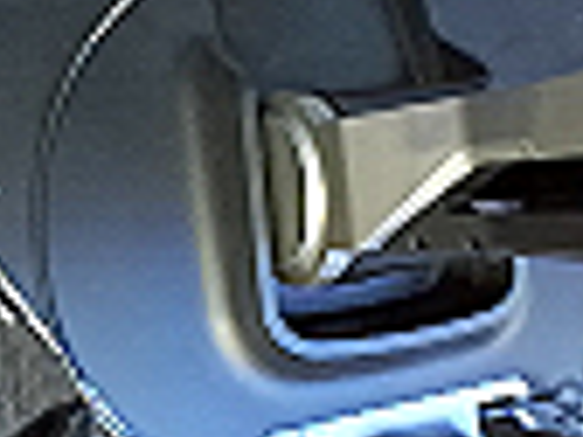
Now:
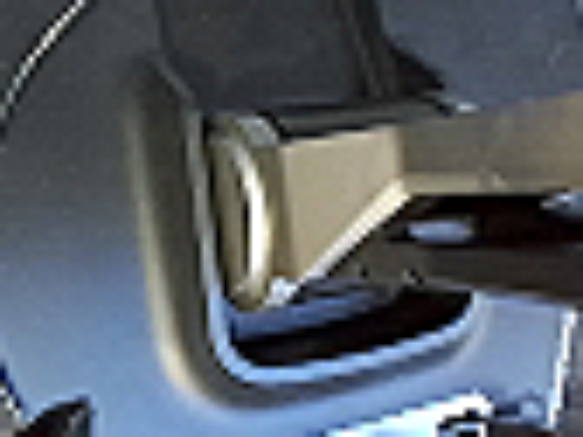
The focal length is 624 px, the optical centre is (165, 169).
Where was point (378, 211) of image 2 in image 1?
[440, 180]
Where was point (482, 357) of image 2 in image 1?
[523, 341]
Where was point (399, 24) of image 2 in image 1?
[444, 15]
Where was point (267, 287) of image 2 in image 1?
[322, 258]
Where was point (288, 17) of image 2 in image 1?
[335, 7]
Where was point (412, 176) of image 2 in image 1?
[477, 144]
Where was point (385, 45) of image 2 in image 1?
[429, 35]
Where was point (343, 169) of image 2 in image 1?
[407, 141]
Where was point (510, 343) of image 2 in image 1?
[549, 331]
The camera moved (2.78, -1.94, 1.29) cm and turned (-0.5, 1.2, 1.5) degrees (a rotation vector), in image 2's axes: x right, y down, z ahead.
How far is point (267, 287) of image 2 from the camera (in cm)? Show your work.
Same point in image 1: (322, 258)
Lens distortion: small
Without the rotation = (322, 258) rotated by (0.5, -1.2, -1.5) degrees = (310, 248)
Shift in x = 310 − 267 = 43 px
Pixels from centre = 310 − 165 = 145 px
Depth = (focal length × move right − pixels from centre × move ahead) / shift = (624 × 2.78 − 145 × 1.29) / 43 = (1734.72 − 187.05) / 43 = 1547.67 / 43 = 36.0 cm
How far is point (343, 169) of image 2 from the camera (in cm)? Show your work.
Same point in image 1: (407, 141)
Lens distortion: small
Without the rotation = (407, 141) rotated by (0.5, -1.2, -1.5) degrees = (391, 130)
Shift in x = 391 − 343 = 48 px
Pixels from centre = 391 − 165 = 226 px
Depth = (focal length × move right − pixels from centre × move ahead) / shift = (624 × 2.78 − 226 × 1.29) / 48 = (1734.72 − 291.54) / 48 = 1443.18 / 48 = 30.1 cm
